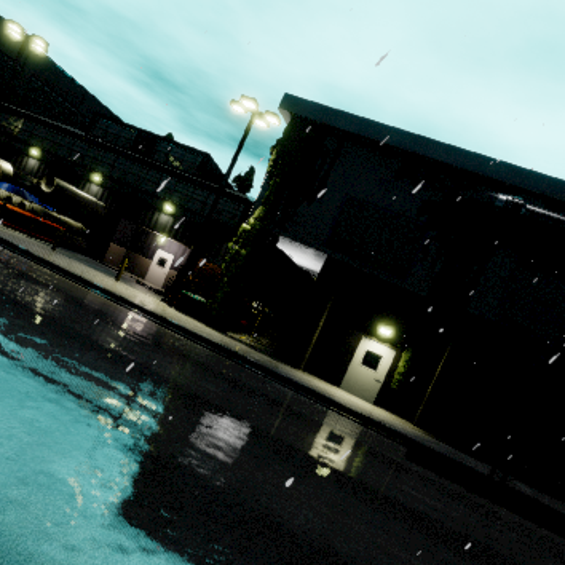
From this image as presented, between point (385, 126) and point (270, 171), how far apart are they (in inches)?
203

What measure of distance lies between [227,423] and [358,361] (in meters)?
13.0

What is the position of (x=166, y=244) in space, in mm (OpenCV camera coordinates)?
(-8319, -2534, 36753)

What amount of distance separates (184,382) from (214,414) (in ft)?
5.77

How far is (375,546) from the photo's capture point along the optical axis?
248 inches

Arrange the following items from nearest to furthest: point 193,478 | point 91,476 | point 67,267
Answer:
point 91,476 < point 193,478 < point 67,267

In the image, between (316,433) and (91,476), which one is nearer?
(91,476)

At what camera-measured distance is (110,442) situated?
586 centimetres

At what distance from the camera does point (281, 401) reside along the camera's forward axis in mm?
13707

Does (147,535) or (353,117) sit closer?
(147,535)

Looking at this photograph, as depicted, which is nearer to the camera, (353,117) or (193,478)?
(193,478)

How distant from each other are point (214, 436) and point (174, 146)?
1354 inches

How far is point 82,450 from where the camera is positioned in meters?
5.32

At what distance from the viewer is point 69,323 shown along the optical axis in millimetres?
11546

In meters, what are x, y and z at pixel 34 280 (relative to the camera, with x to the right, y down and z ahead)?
(-7.61, -0.01, 15.55)

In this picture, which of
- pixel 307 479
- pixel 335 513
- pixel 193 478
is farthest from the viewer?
pixel 307 479

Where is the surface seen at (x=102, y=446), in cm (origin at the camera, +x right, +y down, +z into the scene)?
(-206, 189, 567)

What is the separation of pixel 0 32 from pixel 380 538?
52611mm

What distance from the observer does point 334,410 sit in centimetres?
1596

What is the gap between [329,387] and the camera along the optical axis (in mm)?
20112

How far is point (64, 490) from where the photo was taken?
437 cm

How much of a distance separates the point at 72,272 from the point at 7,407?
598 inches

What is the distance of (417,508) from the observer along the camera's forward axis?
354 inches
